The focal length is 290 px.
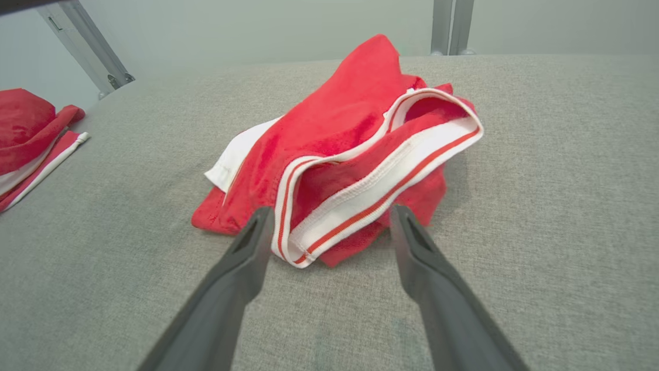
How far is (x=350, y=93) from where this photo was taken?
0.225 metres

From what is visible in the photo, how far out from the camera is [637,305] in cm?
15.1

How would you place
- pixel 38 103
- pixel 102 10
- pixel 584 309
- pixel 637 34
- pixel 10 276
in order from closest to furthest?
pixel 584 309, pixel 10 276, pixel 38 103, pixel 637 34, pixel 102 10

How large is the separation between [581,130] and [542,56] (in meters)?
0.147

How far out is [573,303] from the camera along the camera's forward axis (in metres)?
0.158

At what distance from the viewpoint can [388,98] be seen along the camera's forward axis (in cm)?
21.9

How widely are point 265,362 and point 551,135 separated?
273 millimetres

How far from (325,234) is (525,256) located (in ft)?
0.405

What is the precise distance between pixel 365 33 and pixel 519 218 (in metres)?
0.589

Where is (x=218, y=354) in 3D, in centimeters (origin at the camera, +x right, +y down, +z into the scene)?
(-2.4, 3.6, 6.0)

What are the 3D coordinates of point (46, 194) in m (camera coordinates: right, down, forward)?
(-0.340, 0.011, 0.327)

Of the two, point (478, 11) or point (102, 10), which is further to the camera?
point (102, 10)

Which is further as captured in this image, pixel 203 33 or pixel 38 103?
pixel 203 33

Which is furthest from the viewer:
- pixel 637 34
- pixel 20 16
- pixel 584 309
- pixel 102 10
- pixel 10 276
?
pixel 102 10

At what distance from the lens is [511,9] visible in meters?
0.548

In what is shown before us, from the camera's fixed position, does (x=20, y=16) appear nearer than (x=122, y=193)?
No

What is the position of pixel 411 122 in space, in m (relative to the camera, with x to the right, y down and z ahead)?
(0.049, -0.037, 0.174)

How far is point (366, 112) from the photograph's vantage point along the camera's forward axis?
0.201 meters

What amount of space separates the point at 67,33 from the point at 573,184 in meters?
1.125

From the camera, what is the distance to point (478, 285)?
0.173 meters

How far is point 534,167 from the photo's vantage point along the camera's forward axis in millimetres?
219

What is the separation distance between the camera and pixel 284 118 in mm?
222

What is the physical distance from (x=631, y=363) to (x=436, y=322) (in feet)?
0.499
